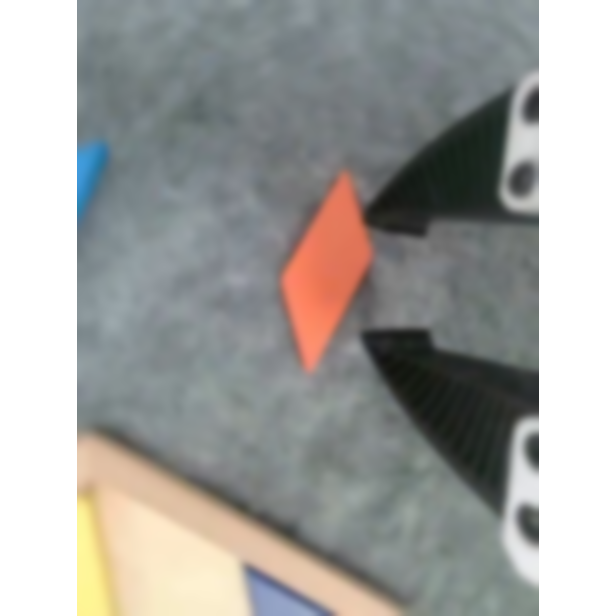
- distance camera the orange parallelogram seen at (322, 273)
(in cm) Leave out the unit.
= 15.6
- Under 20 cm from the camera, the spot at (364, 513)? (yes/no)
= Yes.
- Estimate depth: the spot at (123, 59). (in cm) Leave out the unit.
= 16.7
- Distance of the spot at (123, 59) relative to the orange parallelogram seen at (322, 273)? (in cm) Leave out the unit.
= 11.3
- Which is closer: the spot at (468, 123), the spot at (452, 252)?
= spot at (468, 123)
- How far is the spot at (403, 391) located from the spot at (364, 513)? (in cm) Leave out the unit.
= 6.6
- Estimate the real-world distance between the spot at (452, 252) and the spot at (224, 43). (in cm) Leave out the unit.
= 12.2
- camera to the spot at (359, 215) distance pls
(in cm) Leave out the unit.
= 16.3
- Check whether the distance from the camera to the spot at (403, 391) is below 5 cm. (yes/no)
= No.
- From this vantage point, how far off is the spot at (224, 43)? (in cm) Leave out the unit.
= 17.4
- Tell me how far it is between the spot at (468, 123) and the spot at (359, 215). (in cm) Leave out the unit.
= 7.7
